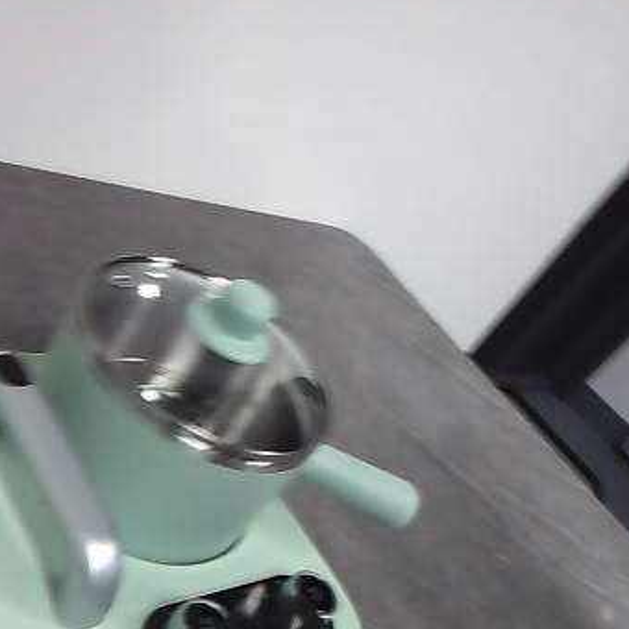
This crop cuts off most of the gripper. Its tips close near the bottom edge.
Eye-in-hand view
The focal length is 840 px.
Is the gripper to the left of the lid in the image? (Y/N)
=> N
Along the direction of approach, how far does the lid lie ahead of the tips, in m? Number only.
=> 0.328
